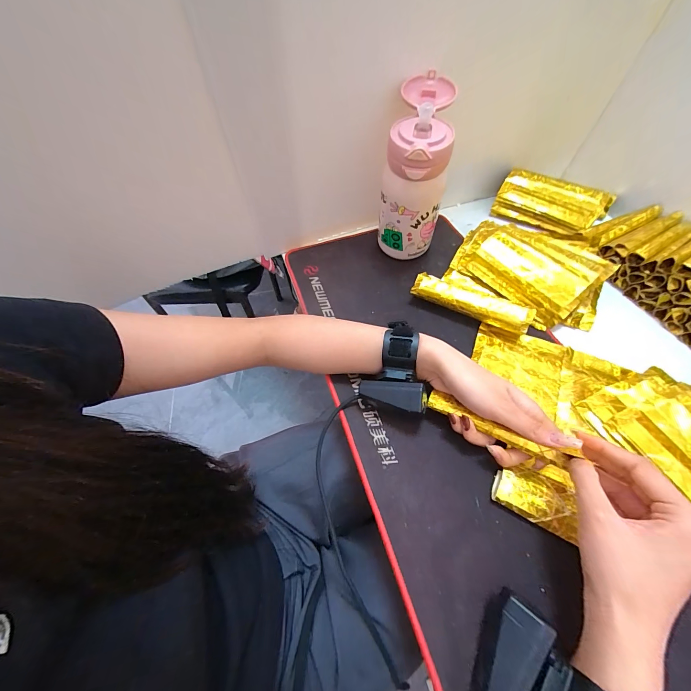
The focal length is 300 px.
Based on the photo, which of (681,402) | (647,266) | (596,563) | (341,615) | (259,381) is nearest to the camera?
(596,563)

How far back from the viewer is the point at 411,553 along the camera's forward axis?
0.264m

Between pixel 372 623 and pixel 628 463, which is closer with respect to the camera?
pixel 628 463

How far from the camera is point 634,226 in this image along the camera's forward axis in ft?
1.453

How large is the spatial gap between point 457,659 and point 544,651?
0.068 meters

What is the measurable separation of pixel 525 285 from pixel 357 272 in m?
0.236

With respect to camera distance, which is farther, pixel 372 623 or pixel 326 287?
pixel 326 287

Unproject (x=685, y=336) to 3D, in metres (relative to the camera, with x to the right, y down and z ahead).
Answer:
(0.430, -0.011, 0.374)

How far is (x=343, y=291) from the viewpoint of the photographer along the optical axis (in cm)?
44.7

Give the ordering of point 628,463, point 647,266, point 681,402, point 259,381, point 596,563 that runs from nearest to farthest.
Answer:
point 596,563 < point 628,463 < point 681,402 < point 647,266 < point 259,381

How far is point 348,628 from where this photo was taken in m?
0.327

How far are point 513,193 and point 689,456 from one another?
1.403 feet

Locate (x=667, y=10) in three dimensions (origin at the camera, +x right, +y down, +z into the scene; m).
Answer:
(0.418, -0.436, 0.384)

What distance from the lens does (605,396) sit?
0.313m

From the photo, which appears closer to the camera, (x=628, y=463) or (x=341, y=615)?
(x=628, y=463)

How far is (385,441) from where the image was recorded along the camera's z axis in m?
0.320

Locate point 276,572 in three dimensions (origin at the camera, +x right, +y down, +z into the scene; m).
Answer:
(-0.084, 0.276, 0.360)

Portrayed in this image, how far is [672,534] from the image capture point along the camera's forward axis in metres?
0.191

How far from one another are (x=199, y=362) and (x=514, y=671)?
0.339 m

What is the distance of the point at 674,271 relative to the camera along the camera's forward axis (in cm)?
36.2

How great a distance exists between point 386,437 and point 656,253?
433 mm

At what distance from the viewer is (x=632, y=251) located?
0.403 m

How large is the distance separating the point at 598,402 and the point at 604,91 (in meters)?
0.501
